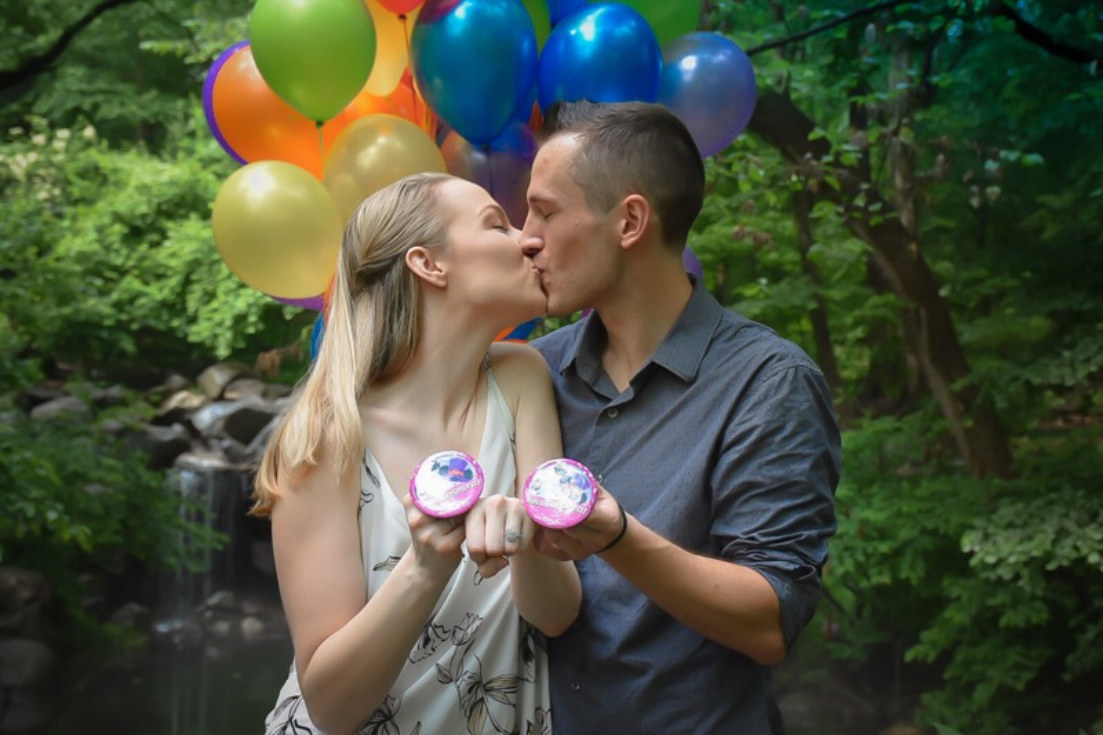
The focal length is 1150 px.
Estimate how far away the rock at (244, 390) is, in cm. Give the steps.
Opposite edges: (224, 389), (264, 389)
Actual span ≈ 37.7 cm
Apparent span = 264 - 224 = 40 px
Depth = focal length * actual span / apparent span = 1150 * 37.7 / 40 = 1083.9 cm
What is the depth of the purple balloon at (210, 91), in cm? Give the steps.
Opposite edges: (241, 41), (240, 164)
Actual span ≈ 32.5 cm
Apparent span = sqrt((241 - 240)^2 + (164 - 41)^2) = 123 px
Depth = focal length * actual span / apparent span = 1150 * 32.5 / 123 = 303.9 cm
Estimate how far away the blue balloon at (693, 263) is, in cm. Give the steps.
Opposite edges: (686, 246), (700, 280)
Actual span ≈ 9.0 cm
Apparent span = sqrt((700 - 686)^2 + (280 - 246)^2) = 37 px
Depth = focal length * actual span / apparent span = 1150 * 9.0 / 37 = 279.7 cm
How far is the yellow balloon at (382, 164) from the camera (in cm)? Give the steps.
Opposite edges: (325, 184), (426, 132)
Actual span ≈ 26.4 cm
Apparent span = sqrt((426 - 325)^2 + (184 - 132)^2) = 114 px
Depth = focal length * actual span / apparent span = 1150 * 26.4 / 114 = 266.3 cm
